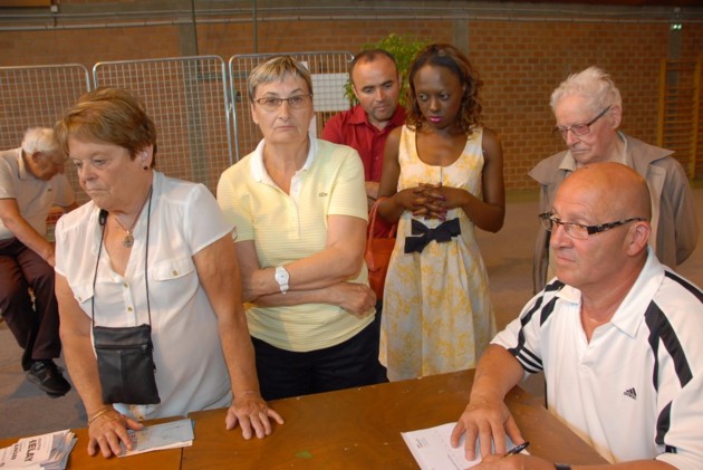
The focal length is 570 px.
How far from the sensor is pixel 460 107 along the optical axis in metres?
2.32

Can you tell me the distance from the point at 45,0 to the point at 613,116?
7376mm

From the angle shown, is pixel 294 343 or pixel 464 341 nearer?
pixel 294 343

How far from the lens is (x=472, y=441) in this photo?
129 cm

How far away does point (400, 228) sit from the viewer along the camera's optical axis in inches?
96.3

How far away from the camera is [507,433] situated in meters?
1.36

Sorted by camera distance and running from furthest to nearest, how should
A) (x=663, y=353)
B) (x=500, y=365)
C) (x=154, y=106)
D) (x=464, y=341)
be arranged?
(x=154, y=106)
(x=464, y=341)
(x=500, y=365)
(x=663, y=353)

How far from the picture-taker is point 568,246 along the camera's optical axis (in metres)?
1.39

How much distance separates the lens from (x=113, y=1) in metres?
7.51

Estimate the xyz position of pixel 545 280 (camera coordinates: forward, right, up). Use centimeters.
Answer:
(250, 86, -20)

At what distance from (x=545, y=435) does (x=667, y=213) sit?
4.16ft

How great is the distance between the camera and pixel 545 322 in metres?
1.57

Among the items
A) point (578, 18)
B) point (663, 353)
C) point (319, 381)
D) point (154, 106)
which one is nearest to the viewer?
point (663, 353)

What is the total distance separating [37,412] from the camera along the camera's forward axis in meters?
3.41

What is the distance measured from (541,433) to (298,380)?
85 cm

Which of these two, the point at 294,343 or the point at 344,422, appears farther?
the point at 294,343

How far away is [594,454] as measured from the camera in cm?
126

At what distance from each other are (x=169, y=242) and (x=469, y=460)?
3.15 feet

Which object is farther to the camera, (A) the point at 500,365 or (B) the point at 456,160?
(B) the point at 456,160

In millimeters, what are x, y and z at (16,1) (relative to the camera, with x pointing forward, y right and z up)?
(7105, -4208, 2926)

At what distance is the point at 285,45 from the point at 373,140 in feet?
18.2

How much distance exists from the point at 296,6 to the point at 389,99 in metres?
5.62

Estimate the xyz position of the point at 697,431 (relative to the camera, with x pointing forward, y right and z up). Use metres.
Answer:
(1.13, 0.69, -0.39)
